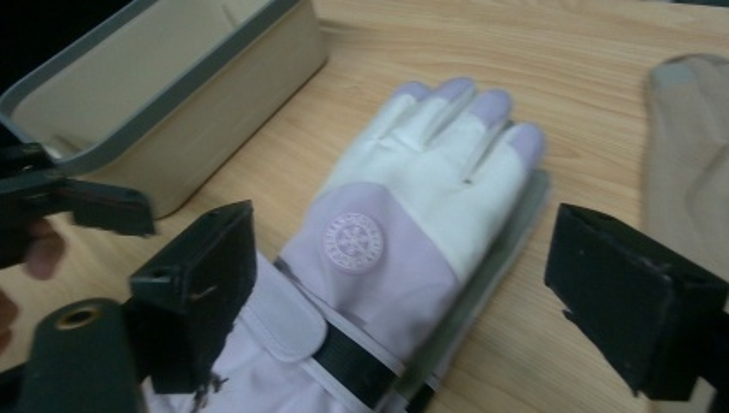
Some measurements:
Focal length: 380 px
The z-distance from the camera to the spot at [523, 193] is 23.3 cm.
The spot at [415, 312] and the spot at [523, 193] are 12.0 cm apart.
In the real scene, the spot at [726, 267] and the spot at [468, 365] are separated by 13.5 cm, point to point.
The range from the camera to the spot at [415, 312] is 15.9 cm.
